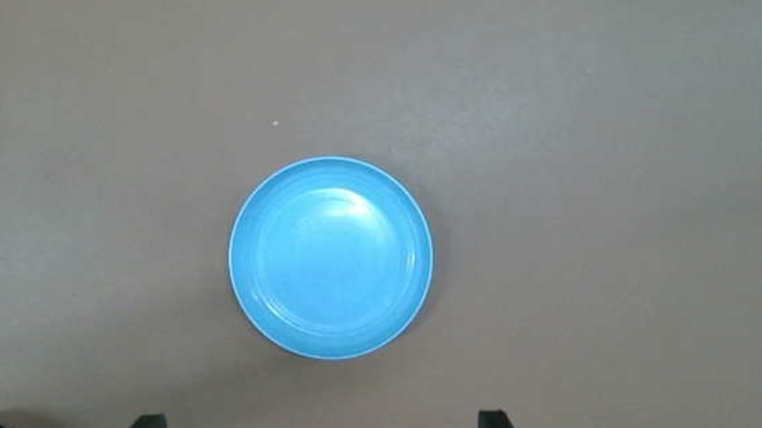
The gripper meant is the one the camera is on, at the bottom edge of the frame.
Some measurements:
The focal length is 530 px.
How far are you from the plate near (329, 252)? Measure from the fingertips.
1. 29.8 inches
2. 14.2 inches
2. 14.2 inches
